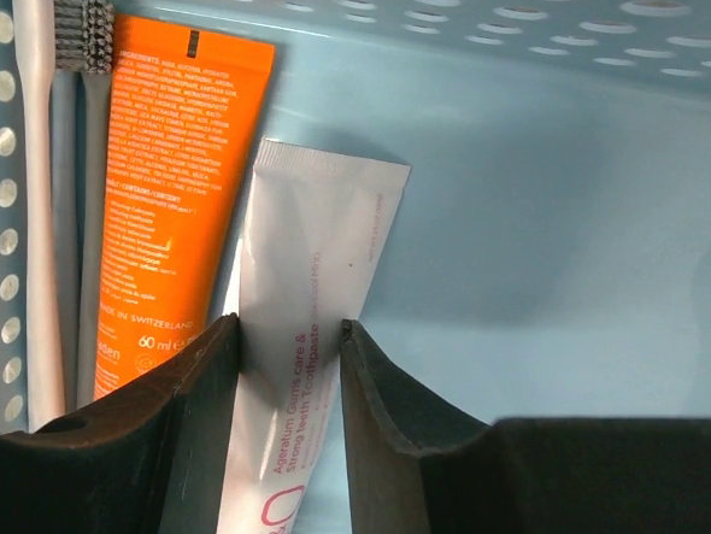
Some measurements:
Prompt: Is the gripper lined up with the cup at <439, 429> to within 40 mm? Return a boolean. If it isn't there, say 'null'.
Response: null

Prompt: Locate the white toothpaste and estimate the distance from the camera (mm). If it isn't there, say 'null'.
Response: <309, 279>, 136 mm

